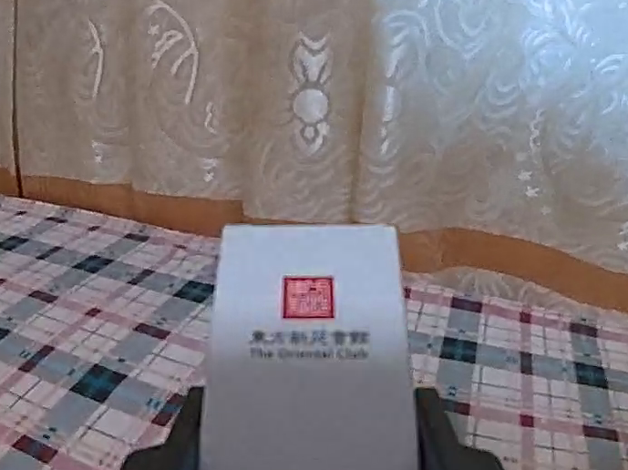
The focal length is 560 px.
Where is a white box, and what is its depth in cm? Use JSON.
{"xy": [309, 435], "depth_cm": 9.9}
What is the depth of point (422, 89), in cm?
34.1
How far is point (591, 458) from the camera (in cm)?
23.8
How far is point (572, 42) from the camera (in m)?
0.324
